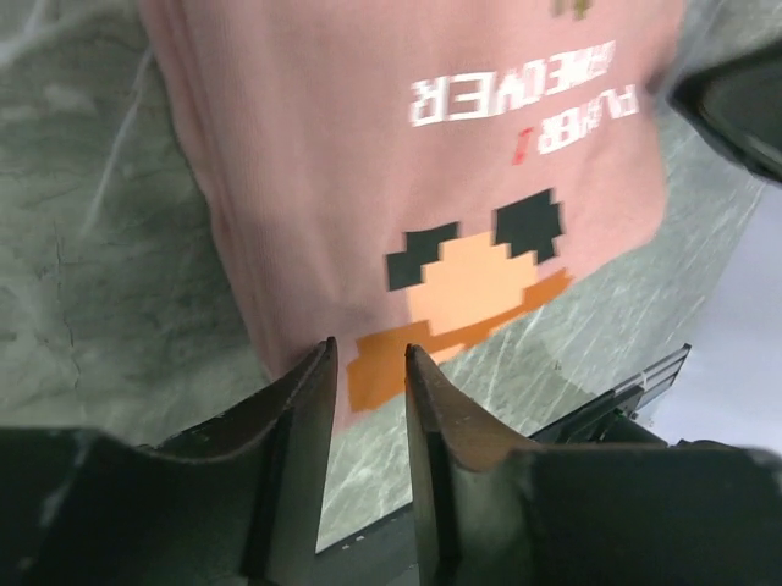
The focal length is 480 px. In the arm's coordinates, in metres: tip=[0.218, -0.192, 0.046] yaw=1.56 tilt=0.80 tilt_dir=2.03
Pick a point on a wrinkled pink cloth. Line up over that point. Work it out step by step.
Wrinkled pink cloth: at (417, 167)
Going straight down, the gripper lands at: (339, 330)
Error right in the image ≈ 0.030 m
Error up in the image ≈ 0.049 m
Image right, in the arm's axes = (cos(yaw), sin(yaw)) = (cos(1.56), sin(1.56)) = (0.011, 1.000)
Image up, in the arm's axes = (-sin(yaw), cos(yaw)) = (-1.000, 0.011)
Move = error right × image right + error up × image up = 0.030 × (0.011, 1.000) + 0.049 × (-1.000, 0.011) = (-0.049, 0.031) m
Goal = tip + move = (0.218, -0.192) + (-0.049, 0.031) = (0.169, -0.161) m
Distance to move = √((-0.049)² + 0.031²) = 0.058 m
Lined up before the move (within 0.02 m)? 0.058 ≥ 0.02, so no
